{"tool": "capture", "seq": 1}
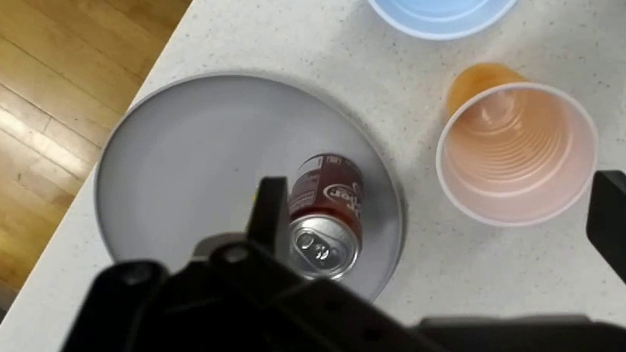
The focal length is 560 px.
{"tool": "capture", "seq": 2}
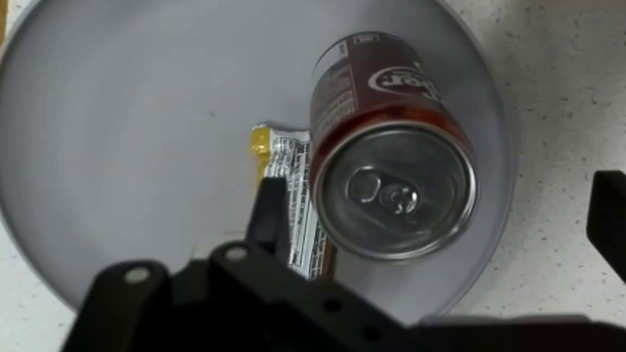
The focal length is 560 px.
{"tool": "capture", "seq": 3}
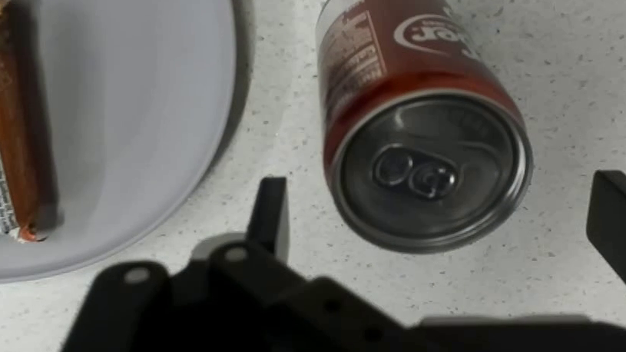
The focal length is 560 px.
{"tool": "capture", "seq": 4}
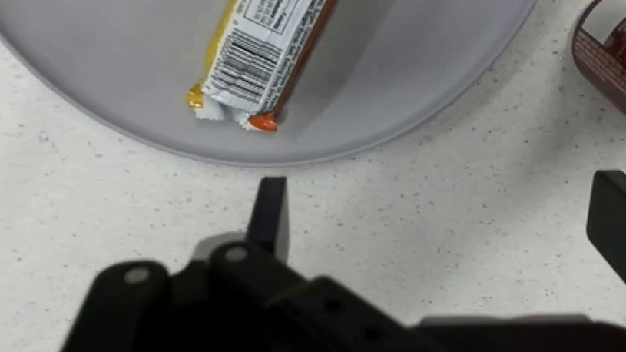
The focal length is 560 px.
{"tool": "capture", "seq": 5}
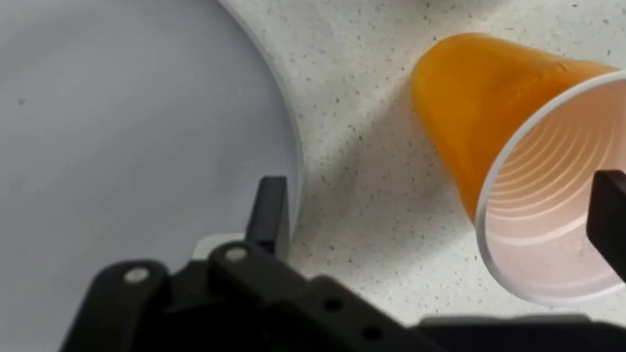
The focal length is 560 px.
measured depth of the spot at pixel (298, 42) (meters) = 0.266
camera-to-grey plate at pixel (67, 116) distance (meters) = 0.259
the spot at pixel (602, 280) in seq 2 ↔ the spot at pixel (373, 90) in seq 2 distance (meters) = 0.230
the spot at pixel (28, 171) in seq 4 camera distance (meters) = 0.317
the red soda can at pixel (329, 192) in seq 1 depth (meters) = 0.394
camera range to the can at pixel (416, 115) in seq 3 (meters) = 0.138
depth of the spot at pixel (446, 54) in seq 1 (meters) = 0.417
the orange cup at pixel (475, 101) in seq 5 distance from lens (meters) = 0.209
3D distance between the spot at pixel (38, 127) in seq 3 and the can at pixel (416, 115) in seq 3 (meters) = 0.186
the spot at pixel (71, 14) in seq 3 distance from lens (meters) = 0.221
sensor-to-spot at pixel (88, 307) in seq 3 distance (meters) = 0.100
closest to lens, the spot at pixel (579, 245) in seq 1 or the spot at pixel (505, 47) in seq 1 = spot at pixel (505, 47) in seq 1
